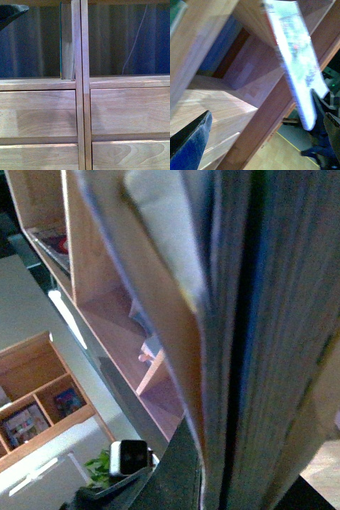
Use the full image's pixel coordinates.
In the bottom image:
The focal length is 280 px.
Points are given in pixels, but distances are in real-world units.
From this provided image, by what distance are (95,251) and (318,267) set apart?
69.8cm

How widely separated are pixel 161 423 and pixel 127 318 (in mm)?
334

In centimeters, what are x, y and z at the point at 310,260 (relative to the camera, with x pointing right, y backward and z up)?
(2.7, -5.3, 1.5)

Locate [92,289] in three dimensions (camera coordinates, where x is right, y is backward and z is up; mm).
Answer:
(-223, -829, 146)

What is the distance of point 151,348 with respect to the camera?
0.744m

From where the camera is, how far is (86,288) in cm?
80.8

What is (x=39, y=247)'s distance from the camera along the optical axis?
0.847 m

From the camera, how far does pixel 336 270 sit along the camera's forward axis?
55 mm

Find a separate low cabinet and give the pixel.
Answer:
[18,411]

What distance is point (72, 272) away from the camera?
0.708 meters

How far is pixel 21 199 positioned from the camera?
809 millimetres

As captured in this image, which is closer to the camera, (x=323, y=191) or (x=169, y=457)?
(x=323, y=191)

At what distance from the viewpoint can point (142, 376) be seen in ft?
2.669

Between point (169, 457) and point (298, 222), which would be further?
point (169, 457)

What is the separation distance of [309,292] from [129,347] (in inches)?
31.81

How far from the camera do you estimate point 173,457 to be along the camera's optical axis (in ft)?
0.234

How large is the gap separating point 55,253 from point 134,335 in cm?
32.1
